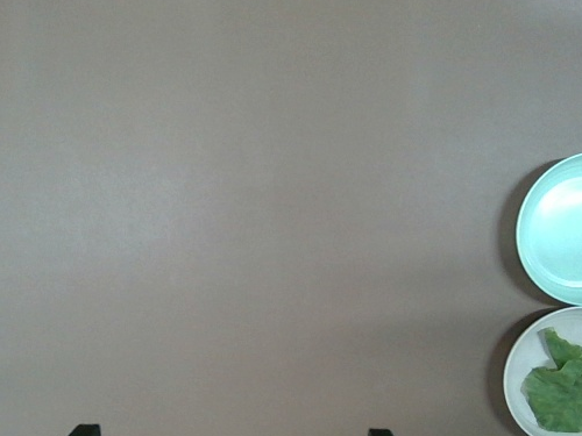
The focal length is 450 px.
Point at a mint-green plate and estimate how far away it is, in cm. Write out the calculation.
Position in the image: (574, 228)
Endpoints: (574, 156), (574, 304)
Apparent size = 304 - 156 = 148 px
Physical size: about 19.0 cm
Distance = focal length * physical size / apparent size = 450 * 19.0 / 148 = 57.8 cm
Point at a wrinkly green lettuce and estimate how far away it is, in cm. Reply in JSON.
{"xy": [568, 394], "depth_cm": 59.7}
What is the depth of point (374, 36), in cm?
57.6
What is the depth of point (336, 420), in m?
0.629
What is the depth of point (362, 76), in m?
0.581
